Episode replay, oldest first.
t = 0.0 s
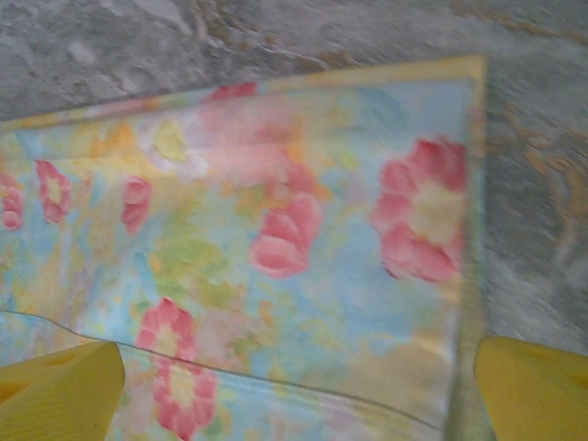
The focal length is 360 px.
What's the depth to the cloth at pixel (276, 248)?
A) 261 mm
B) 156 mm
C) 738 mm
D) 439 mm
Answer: B
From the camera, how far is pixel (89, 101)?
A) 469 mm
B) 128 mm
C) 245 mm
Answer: C
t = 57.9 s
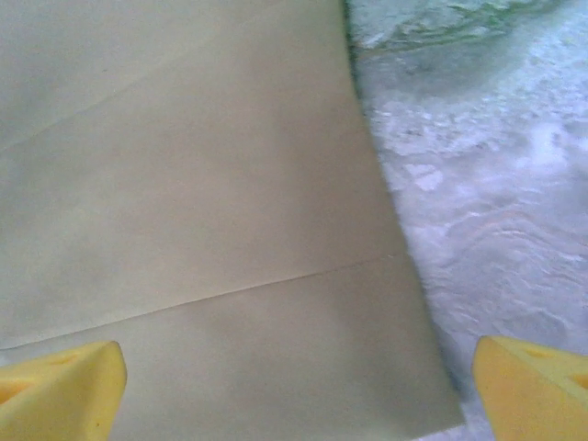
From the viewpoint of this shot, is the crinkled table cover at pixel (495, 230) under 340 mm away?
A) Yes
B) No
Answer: A
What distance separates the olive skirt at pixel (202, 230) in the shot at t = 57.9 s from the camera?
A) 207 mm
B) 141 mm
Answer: A
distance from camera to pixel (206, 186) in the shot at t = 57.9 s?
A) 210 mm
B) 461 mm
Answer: A
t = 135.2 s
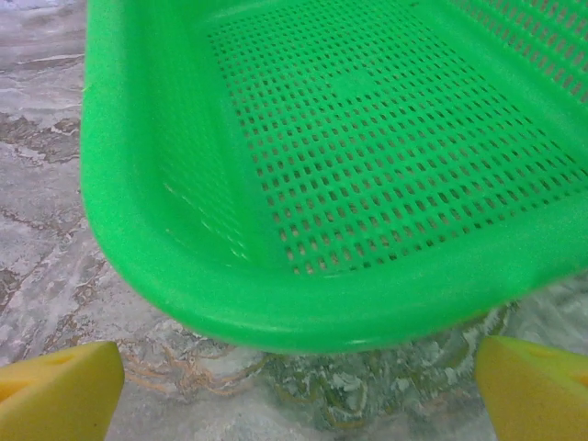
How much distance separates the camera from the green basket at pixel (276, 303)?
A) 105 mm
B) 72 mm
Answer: B
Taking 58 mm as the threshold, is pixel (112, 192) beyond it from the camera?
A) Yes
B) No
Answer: A
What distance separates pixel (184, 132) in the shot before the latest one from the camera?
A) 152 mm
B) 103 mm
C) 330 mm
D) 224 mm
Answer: D
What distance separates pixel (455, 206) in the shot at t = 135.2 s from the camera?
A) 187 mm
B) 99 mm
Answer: A
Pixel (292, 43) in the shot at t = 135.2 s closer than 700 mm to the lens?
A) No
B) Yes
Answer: B
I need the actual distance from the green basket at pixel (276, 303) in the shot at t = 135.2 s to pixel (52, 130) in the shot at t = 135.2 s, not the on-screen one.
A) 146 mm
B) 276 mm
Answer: B
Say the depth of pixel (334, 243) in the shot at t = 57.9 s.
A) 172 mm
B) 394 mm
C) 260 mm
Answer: A
